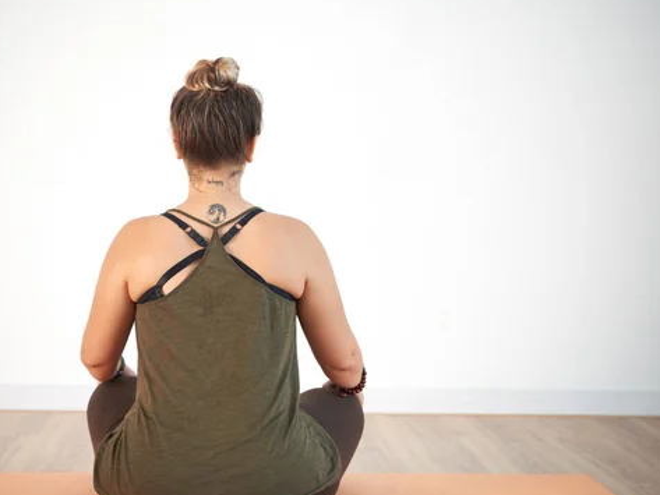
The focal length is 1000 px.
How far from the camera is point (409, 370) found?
4302 millimetres

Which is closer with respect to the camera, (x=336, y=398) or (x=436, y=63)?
(x=336, y=398)

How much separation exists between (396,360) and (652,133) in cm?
148

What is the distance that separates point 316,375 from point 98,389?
7.56 feet

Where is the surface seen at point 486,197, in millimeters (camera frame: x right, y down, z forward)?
(668, -215, 4303)

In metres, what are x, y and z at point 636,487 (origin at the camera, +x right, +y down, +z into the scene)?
(0.95, 0.74, 3.12)

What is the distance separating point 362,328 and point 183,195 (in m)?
0.94

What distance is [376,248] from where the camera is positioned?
4.25 meters

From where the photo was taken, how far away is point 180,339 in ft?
5.69

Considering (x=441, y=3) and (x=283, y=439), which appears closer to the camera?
(x=283, y=439)

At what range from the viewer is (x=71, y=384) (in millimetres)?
4149

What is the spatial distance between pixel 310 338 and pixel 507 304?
251 centimetres

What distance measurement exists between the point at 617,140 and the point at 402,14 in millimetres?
1078

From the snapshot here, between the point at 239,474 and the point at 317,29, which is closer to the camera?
the point at 239,474

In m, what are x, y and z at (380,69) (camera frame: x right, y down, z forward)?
(0.21, -0.75, 4.22)

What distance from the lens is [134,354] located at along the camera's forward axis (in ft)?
13.9

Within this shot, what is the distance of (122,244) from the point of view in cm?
178

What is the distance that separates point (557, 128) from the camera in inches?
170

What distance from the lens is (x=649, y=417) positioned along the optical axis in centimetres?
433

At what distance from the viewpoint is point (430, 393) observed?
430 centimetres

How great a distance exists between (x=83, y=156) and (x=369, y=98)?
1.22m
